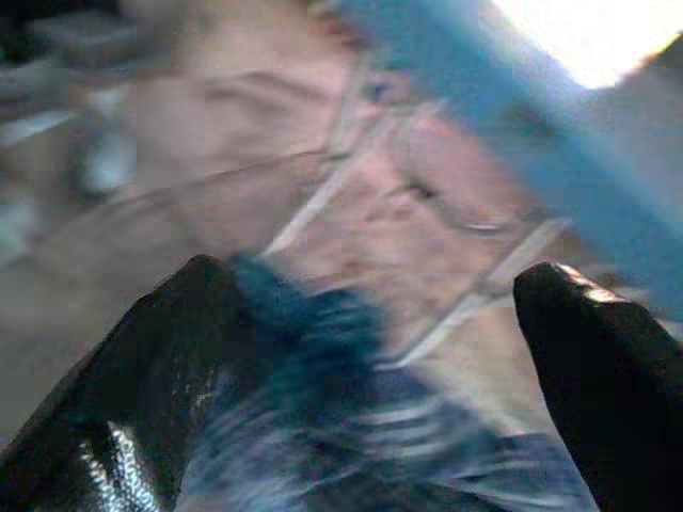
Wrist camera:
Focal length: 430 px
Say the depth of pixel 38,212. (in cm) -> About 79.2 centimeters from the camera.
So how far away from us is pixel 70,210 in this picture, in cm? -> 86.2 centimeters from the camera.
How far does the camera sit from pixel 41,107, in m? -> Maybe 0.810 meters.
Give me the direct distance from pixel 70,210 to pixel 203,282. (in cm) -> ~93.7 centimeters
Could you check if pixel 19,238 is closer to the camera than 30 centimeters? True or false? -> False.
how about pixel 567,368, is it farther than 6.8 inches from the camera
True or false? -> False.
